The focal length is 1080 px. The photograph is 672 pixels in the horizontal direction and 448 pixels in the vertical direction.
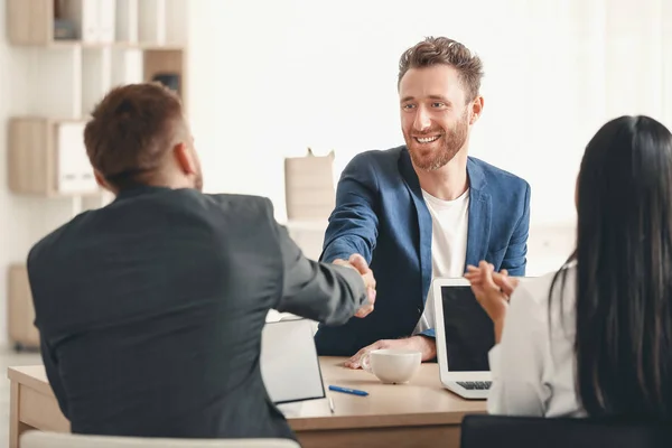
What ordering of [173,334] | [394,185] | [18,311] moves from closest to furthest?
[173,334] < [394,185] < [18,311]

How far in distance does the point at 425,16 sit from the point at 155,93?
16.6 feet

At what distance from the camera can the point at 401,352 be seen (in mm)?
2438

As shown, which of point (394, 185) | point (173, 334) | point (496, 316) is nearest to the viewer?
point (173, 334)

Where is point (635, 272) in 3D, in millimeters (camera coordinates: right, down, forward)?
(487, 79, 1754)

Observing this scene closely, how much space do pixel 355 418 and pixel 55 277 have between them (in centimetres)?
66

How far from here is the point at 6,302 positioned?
21.2 feet

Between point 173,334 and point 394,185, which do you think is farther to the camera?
point 394,185

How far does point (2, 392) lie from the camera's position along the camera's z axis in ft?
17.5

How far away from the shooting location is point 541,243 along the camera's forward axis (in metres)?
6.66

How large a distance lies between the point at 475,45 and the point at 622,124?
197 inches

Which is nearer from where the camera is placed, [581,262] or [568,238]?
[581,262]

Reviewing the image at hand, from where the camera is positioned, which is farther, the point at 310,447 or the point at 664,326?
the point at 310,447

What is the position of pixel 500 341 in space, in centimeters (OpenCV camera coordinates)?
(30, 22, 199)

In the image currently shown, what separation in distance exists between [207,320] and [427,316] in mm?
1195

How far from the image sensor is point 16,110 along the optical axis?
21.3 ft

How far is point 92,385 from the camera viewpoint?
1.75 meters

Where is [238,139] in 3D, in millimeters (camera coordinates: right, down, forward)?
(-621, -536, 6832)

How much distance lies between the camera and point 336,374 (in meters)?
2.54

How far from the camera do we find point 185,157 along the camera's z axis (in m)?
1.87

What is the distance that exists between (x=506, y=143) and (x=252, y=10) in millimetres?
1798

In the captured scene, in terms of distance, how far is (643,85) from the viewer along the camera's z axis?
6645mm

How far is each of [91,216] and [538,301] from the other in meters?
0.77
